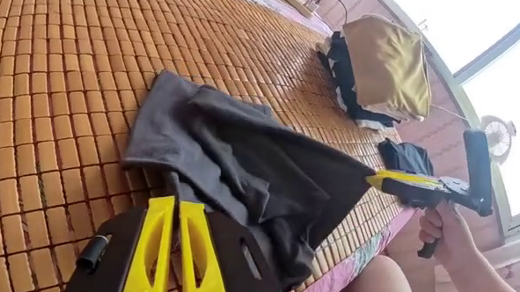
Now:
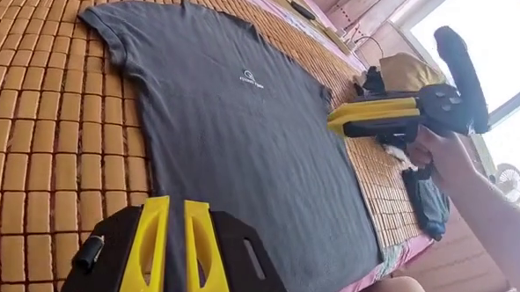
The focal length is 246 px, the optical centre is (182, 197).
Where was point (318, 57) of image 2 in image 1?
[274, 30]
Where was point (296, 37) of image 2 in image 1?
[246, 12]
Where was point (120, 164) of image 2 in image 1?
[26, 261]
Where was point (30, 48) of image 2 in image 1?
out of view
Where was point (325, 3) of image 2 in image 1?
out of view
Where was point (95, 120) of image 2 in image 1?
out of view
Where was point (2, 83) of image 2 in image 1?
out of view
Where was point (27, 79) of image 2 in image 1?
out of view
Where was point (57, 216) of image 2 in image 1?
out of view
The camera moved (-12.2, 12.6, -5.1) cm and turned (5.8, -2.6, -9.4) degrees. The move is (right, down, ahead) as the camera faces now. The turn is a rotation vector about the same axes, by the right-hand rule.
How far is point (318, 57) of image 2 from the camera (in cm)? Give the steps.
Match in image 1: (274, 30)
Lens distortion: too large to triangulate
Depth ≈ 99.3 cm
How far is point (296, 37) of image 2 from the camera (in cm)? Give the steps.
Match in image 1: (246, 12)
Lens distortion: too large to triangulate
Depth ≈ 97.3 cm
